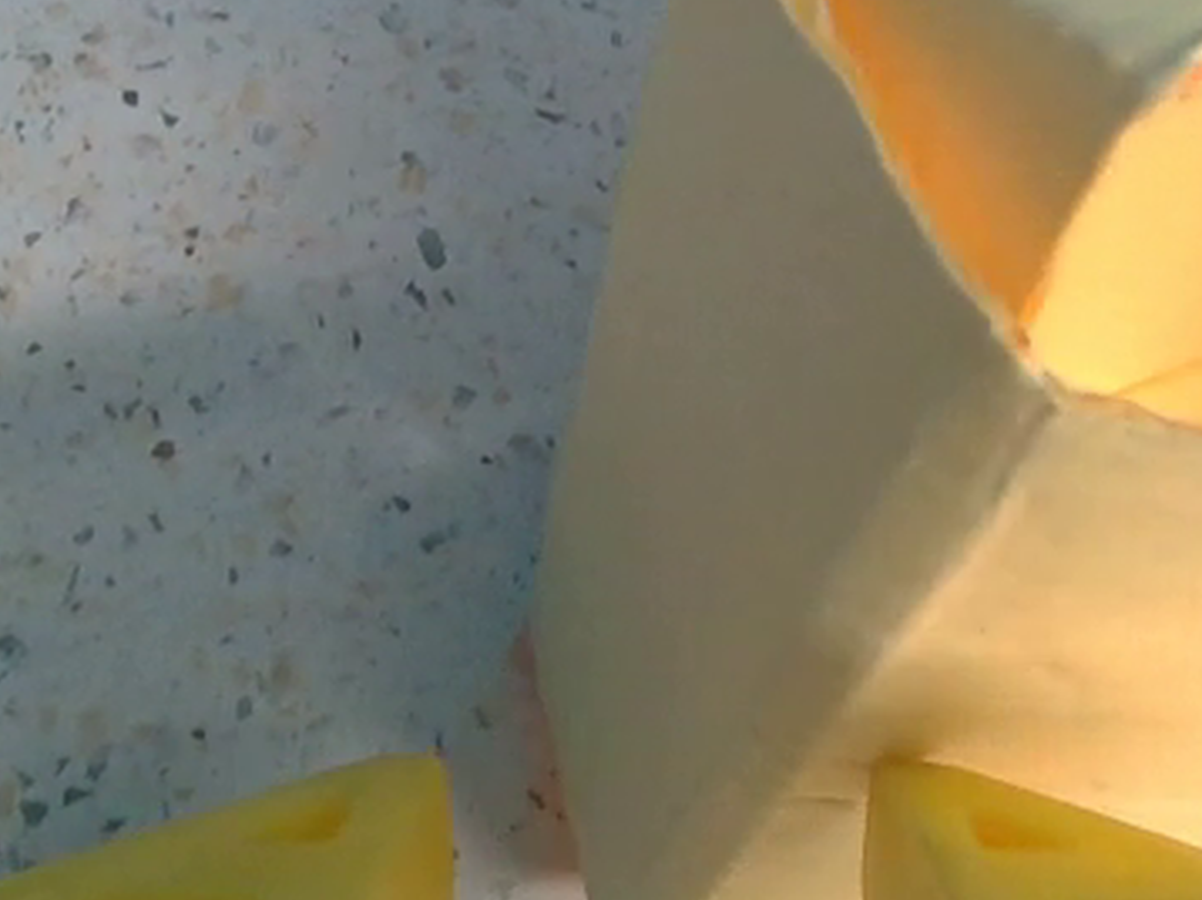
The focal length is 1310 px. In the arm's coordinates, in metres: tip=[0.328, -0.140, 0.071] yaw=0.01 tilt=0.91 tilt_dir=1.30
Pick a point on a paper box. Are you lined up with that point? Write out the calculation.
Paper box: pixel (911, 384)
Where the gripper would land if lowered straight down: (485, 845)
Offset right in the picture ≈ 0.003 m
Offset up in the picture ≈ 0.021 m
Picture right, in the arm's axes = (cos(yaw), sin(yaw)) = (cos(0.01), sin(0.01)) = (1.000, 0.010)
Picture up, in the arm's axes = (-sin(yaw), cos(yaw)) = (-0.010, 1.000)
Move = offset right * picture right + offset up * picture up = 0.003 * (1.000, 0.010) + 0.021 * (-0.010, 1.000) = (0.003, 0.021) m
Target = tip + move = (0.328, -0.140) + (0.003, 0.021) = (0.331, -0.119) m
Length of the move = sqrt(0.003^2 + 0.021^2) = 0.021 m
Lined up (within 0.02 m)? 0.021 >= 0.02, so no
